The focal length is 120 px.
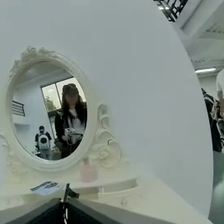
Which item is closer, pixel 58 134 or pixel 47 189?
pixel 47 189

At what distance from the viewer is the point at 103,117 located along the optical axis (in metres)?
0.594

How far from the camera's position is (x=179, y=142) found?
0.658 m

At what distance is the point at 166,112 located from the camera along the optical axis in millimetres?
665

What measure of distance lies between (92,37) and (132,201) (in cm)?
77.4

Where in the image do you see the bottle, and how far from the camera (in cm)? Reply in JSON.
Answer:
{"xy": [85, 170], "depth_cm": 47.9}

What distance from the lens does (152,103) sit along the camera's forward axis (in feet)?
2.151

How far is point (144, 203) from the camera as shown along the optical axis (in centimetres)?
39.4

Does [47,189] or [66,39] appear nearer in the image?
[47,189]

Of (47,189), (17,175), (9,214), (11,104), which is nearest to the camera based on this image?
(9,214)

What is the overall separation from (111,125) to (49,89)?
0.386m

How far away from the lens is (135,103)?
0.638 m

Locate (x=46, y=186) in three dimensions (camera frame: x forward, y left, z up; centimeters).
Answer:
(43.6, 27.5, -33.5)

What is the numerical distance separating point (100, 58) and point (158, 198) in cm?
66.8

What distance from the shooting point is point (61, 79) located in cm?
63.1

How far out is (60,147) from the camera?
1.922ft

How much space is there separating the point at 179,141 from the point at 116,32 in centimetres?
65.8

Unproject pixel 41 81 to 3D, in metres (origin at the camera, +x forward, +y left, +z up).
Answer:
(0.619, 0.374, 0.188)
